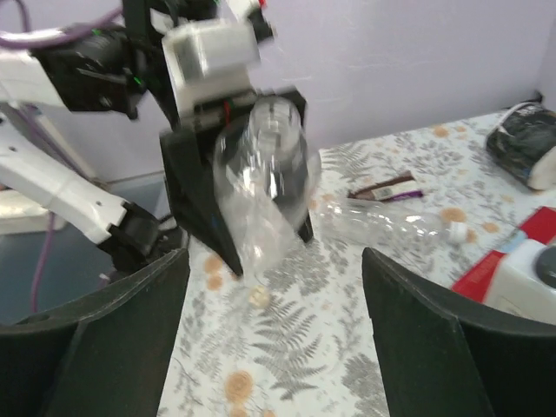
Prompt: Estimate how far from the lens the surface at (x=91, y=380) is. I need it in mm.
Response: About 72 mm.

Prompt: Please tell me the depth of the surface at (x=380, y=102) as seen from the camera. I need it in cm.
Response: About 71.7 cm.

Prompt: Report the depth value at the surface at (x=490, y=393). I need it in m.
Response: About 0.062 m.

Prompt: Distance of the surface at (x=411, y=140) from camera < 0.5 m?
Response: No.

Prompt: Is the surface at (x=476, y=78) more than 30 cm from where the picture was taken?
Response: Yes.

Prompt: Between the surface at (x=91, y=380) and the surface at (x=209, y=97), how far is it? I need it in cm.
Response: About 19.8 cm.

